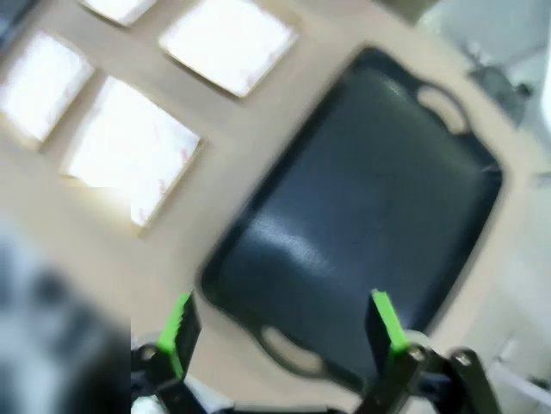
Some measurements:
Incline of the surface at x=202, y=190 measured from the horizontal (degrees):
0
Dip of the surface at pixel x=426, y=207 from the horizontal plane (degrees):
1
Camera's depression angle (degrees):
84
